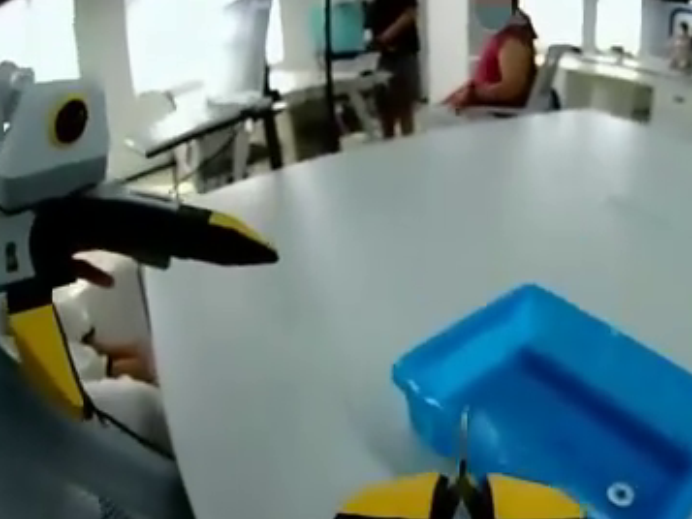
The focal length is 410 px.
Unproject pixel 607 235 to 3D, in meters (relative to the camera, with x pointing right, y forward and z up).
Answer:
(0.297, 0.402, 0.031)

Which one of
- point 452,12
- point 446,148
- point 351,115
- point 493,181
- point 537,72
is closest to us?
point 493,181

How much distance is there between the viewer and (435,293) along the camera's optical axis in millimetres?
360

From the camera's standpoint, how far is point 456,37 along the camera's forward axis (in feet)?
11.47

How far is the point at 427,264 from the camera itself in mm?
404

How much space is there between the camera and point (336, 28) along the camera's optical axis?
1.75 m

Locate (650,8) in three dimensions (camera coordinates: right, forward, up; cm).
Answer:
(426.8, 410.5, 403.1)

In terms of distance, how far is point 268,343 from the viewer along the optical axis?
0.34m

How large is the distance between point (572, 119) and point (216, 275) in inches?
38.23

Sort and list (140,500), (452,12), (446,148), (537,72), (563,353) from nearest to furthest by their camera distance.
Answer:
1. (140,500)
2. (563,353)
3. (446,148)
4. (537,72)
5. (452,12)

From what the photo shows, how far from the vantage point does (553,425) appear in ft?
0.71

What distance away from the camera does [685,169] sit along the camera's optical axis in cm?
56.6

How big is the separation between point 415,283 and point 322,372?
13.1cm

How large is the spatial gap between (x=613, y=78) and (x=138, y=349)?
11.579 ft

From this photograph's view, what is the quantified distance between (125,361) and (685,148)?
4.510 ft

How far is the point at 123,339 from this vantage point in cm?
88.0

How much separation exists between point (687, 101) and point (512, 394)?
8.779 ft

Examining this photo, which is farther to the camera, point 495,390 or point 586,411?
point 495,390

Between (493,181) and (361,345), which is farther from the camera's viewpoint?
(493,181)

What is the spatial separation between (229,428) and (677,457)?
29.5 centimetres

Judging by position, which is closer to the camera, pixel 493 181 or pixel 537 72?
pixel 493 181

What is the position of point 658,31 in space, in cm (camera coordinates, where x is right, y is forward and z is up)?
(439.9, 416.7, 364.3)

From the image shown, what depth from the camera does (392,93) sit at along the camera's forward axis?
99.07 inches
